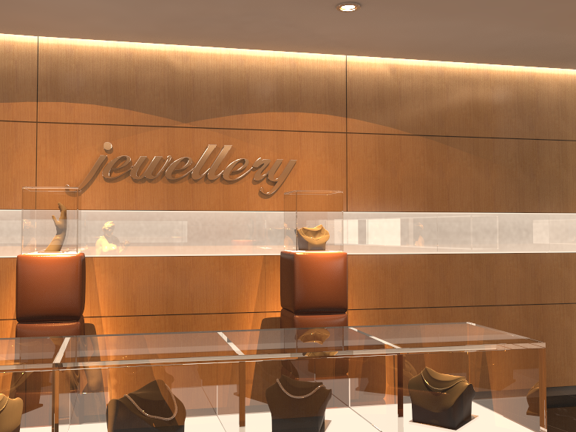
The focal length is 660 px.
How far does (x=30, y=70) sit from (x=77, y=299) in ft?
6.84

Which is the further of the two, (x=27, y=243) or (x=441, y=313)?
(x=441, y=313)

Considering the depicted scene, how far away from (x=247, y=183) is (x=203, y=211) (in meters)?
0.47

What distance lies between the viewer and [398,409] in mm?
2541

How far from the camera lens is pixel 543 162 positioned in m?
6.74

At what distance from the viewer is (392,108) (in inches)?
249

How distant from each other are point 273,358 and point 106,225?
359 centimetres

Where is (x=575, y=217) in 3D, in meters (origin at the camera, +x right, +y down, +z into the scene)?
(2.95, 0.02, 6.82)

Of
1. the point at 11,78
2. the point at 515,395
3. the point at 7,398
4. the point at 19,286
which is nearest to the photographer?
the point at 7,398

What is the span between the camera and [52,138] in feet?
18.2

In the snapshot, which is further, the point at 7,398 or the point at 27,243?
the point at 27,243

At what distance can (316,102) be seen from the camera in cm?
614

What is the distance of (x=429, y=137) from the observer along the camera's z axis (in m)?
6.43

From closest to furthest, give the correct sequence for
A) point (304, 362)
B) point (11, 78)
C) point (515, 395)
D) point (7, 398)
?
point (7, 398)
point (304, 362)
point (515, 395)
point (11, 78)

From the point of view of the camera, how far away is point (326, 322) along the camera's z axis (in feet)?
17.3

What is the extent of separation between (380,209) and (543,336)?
2.14 m

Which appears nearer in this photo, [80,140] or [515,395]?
[515,395]

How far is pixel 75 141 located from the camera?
5589 millimetres

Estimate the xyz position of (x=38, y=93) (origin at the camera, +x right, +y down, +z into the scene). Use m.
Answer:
(-2.13, -1.05, 5.52)

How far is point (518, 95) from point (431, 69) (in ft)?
3.21

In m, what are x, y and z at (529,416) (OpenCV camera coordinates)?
(0.97, 0.81, 2.68)

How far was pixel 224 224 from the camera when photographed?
5.91 metres

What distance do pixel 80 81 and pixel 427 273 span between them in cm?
367
